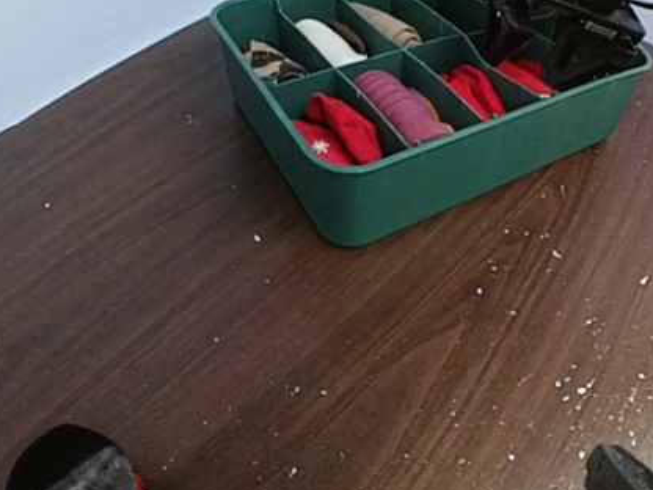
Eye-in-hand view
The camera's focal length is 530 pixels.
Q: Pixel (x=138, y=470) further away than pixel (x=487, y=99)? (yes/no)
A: No
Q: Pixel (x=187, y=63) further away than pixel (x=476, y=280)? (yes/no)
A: Yes
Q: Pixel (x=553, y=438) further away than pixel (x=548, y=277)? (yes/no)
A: No
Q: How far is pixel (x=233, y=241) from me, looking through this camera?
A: 35.6 cm
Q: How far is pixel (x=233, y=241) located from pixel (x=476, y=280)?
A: 16.4 cm
